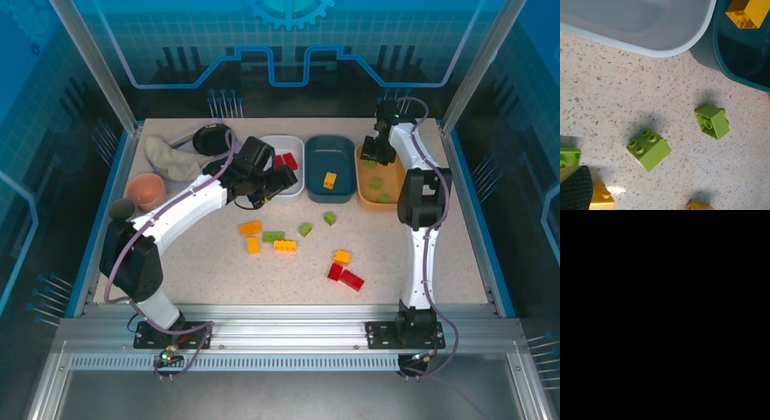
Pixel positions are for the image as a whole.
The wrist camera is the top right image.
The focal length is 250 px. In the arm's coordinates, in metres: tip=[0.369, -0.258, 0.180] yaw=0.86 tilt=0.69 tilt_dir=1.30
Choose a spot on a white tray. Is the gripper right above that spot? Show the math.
White tray: pixel (674, 42)
Spot straight below the gripper: (579, 96)
Error right in the image: about 0.063 m
Error up in the image: about 0.048 m
Image right, in the arm's axes = (cos(yaw), sin(yaw)) = (cos(0.86), sin(0.86)) = (0.652, 0.758)
Image up, in the arm's axes = (-sin(yaw), cos(yaw)) = (-0.758, 0.652)
Move = error right * image right + error up * image up = 0.063 * (0.652, 0.758) + 0.048 * (-0.758, 0.652) = (0.005, 0.079) m
Goal = tip + move = (0.369, -0.258) + (0.005, 0.079) = (0.374, -0.179) m
Length of the move = sqrt(0.005^2 + 0.079^2) = 0.079 m
Lined up (within 0.02 m)? 0.079 >= 0.02, so no
